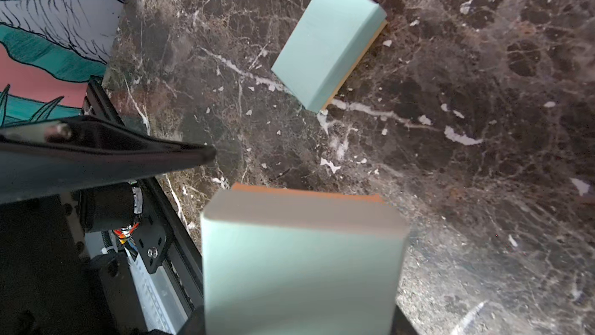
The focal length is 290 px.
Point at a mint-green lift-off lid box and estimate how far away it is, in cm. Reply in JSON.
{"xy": [343, 21], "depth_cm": 20.0}
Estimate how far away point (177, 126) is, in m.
0.38
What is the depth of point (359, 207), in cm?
8.2
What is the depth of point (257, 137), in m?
0.29
